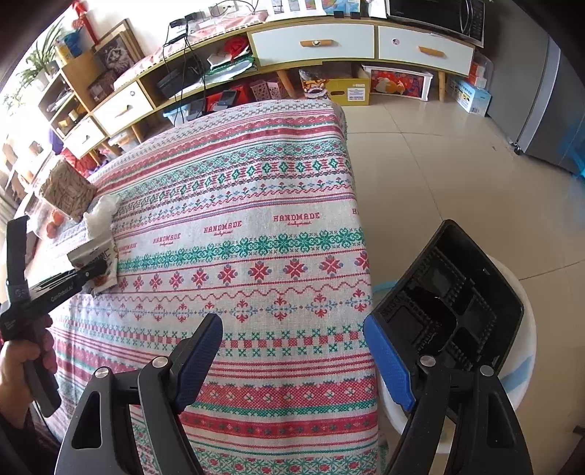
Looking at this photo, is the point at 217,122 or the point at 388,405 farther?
the point at 217,122

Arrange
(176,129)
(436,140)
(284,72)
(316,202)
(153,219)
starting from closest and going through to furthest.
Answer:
1. (316,202)
2. (153,219)
3. (176,129)
4. (436,140)
5. (284,72)

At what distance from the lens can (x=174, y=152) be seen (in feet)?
0.932

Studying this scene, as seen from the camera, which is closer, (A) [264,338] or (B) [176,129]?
(A) [264,338]

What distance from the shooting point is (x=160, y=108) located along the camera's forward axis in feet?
2.519

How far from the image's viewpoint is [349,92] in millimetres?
719

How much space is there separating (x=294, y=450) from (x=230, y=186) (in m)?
0.251

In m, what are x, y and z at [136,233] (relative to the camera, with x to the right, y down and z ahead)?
(-0.197, -0.030, 0.231)

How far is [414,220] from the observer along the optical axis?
524mm

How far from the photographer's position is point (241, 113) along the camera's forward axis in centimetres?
29.0

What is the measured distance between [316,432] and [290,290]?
11.3cm

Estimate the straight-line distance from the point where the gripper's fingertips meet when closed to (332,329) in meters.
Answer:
0.042

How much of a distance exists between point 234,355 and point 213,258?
3.43 inches

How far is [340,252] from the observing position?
182mm

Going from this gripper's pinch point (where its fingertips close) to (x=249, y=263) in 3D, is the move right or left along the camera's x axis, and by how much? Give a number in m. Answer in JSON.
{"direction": "left", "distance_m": 0.038}

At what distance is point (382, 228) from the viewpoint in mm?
530

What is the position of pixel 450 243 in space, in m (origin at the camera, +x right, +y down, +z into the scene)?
(0.118, -0.011, 0.140)

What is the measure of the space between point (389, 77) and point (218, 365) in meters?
1.160

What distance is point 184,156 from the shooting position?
27.2 cm

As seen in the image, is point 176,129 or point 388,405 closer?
point 388,405

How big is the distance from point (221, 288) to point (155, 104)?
1124 mm

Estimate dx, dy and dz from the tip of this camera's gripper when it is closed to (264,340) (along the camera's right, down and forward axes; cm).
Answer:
(-2.3, 2.5, 2.8)

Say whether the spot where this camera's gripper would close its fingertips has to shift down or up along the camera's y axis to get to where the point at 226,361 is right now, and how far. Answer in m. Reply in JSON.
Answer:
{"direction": "down", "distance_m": 0.043}

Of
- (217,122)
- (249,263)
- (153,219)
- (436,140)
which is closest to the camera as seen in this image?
(249,263)

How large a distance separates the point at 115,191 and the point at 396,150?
2.539 ft

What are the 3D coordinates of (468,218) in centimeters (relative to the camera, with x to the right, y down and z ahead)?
(50.0, -11.2, 49.8)

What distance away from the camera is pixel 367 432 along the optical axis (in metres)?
0.120
